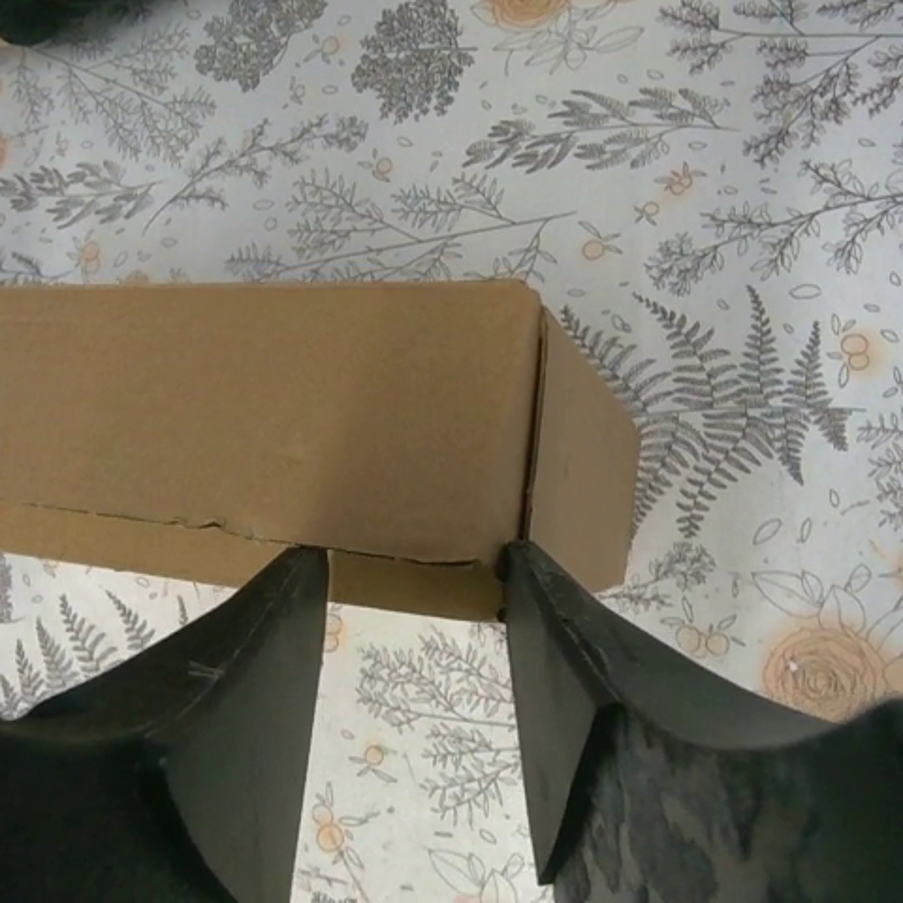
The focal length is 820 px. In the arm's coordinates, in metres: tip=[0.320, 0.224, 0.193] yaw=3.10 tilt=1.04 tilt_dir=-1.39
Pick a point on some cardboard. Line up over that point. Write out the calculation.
Cardboard: pixel (162, 431)
Where the gripper would land: (413, 560)
Error right in the picture ≈ -0.055 m
Error up in the picture ≈ 0.027 m
Picture right, in the arm's axes = (cos(yaw), sin(yaw)) = (cos(3.10), sin(3.10)) = (-0.999, 0.042)
Picture up, in the arm's axes = (-sin(yaw), cos(yaw)) = (-0.042, -0.999)
Move = error right × picture right + error up × picture up = -0.055 × (-0.999, 0.042) + 0.027 × (-0.042, -0.999) = (0.054, -0.029) m
New position = tip + move = (0.320, 0.224) + (0.054, -0.029) = (0.374, 0.195) m
Distance to move = √(0.054² + (-0.029)²) = 0.061 m
Lined up before moving (within 0.02 m)? 0.061 ≥ 0.02, so no
